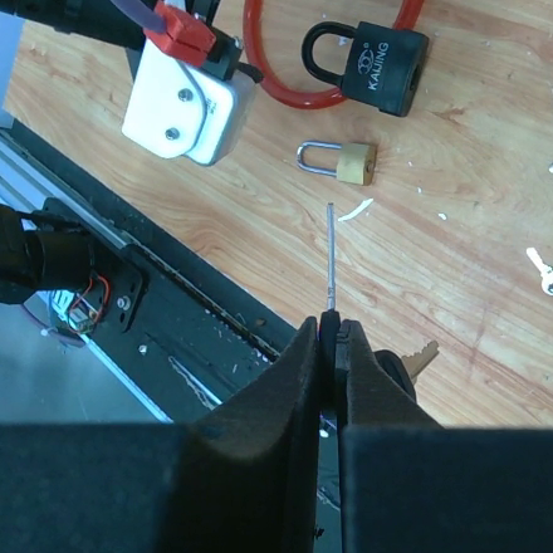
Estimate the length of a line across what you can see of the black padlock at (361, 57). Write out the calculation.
Real size ≈ 5.1 cm
Edges: (350, 98), (371, 24)
Size in pixels = √((371 - 350)² + (98 - 24)²) = 77 px
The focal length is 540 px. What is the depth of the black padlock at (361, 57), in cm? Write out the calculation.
Depth = focal length × real size / size in pixels = 540 × 5.1 / 77 = 35.8 cm
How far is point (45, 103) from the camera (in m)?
0.645
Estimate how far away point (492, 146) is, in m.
0.362
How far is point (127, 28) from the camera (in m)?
0.271
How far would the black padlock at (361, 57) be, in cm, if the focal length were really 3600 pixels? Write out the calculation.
Depth = focal length × real size / size in pixels = 3600 × 5.1 / 77 = 238.4 cm
